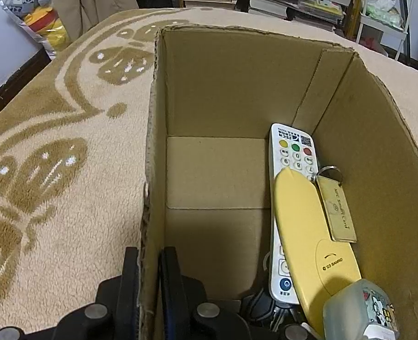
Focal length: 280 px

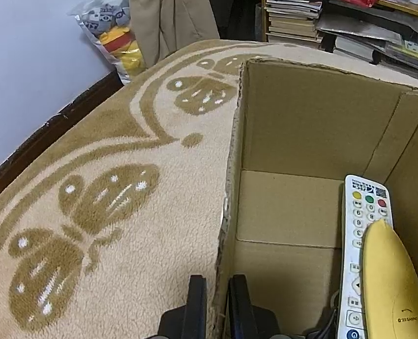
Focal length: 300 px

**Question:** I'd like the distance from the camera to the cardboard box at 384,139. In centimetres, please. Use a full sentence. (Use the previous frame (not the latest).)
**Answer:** Seen from the camera, the cardboard box at 384,139 lies at a depth of 15.5 centimetres.

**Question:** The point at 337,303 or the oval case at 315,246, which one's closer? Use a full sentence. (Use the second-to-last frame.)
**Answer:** For the oval case at 315,246 versus the point at 337,303, closer to the camera is the point at 337,303.

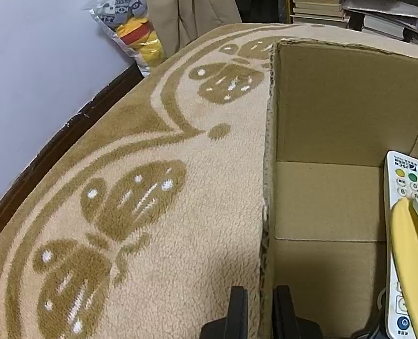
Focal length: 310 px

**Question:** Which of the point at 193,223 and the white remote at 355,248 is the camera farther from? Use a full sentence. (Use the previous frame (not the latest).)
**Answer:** Given the point at 193,223 and the white remote at 355,248, the farther one from the lens is the point at 193,223.

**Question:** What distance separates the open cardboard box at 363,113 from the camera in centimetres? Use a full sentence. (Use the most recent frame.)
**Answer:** Measured from the camera, the open cardboard box at 363,113 is 18.6 centimetres away.

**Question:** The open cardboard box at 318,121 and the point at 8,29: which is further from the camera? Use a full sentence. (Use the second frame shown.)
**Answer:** Of the open cardboard box at 318,121 and the point at 8,29, the one farther from the camera is the point at 8,29.

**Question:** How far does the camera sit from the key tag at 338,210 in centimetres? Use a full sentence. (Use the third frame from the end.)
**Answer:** The z-distance from the camera to the key tag at 338,210 is 18.5 centimetres.

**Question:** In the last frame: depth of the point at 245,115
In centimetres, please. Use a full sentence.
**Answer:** Seen from the camera, the point at 245,115 lies at a depth of 31.7 centimetres.

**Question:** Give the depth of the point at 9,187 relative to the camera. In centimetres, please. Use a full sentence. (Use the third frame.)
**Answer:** The camera sees the point at 9,187 at a depth of 92.8 centimetres.

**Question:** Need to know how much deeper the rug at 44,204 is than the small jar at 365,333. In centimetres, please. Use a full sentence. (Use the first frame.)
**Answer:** The depth of the rug at 44,204 minus the depth of the small jar at 365,333 comes out to 12.0 centimetres.

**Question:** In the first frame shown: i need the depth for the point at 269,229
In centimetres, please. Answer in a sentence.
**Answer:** The distance between the camera and the point at 269,229 comes out to 20.3 centimetres.

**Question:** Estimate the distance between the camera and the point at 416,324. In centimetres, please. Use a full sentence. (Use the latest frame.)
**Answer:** The estimated depth of the point at 416,324 from the camera is 11.8 centimetres.

